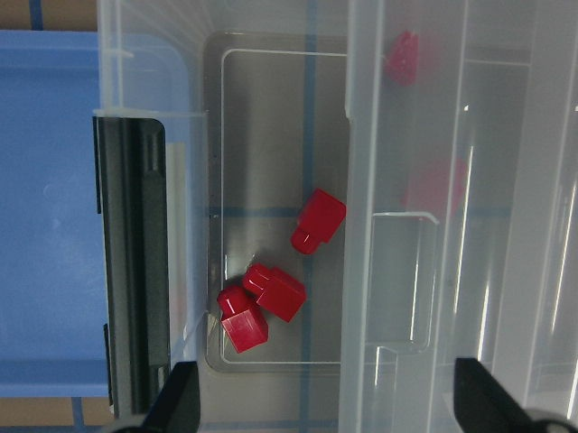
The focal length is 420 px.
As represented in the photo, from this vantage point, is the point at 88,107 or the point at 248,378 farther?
the point at 248,378

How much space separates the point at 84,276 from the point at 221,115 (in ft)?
0.675

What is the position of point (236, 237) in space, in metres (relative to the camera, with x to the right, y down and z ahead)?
(-0.054, 0.019, 0.406)

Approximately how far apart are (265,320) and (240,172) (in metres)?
0.149

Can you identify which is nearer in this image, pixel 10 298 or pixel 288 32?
pixel 288 32

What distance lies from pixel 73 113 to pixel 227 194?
0.505ft

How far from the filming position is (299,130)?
1.272 ft

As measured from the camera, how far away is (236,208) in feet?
1.312

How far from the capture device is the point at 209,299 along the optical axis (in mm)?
416

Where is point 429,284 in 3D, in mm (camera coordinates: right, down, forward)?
(140, 68, 426)

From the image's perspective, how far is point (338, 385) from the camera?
1.456 feet

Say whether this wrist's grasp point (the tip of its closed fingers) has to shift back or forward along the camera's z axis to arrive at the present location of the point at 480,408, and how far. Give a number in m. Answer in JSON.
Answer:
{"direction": "back", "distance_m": 0.036}

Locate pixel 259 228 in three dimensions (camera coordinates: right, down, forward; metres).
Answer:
(-0.031, 0.010, 0.405)

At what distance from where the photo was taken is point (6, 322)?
41.2 centimetres

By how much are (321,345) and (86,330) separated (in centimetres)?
23.7

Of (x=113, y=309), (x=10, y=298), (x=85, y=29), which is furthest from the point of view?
(x=10, y=298)

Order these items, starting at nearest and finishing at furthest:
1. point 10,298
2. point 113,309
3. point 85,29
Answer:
point 113,309 → point 85,29 → point 10,298

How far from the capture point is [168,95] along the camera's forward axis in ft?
0.939

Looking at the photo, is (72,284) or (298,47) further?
(72,284)

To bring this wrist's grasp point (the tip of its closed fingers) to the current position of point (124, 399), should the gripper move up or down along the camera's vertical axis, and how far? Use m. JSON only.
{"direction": "down", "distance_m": 0.048}

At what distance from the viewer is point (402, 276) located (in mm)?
422

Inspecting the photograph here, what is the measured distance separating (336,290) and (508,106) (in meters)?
0.239

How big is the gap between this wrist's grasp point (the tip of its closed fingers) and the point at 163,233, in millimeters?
126

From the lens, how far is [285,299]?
383 millimetres

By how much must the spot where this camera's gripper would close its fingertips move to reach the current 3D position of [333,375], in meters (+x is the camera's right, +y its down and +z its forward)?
(0.032, 0.109, 0.281)

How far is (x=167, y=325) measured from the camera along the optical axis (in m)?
0.251

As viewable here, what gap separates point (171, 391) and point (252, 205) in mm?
284
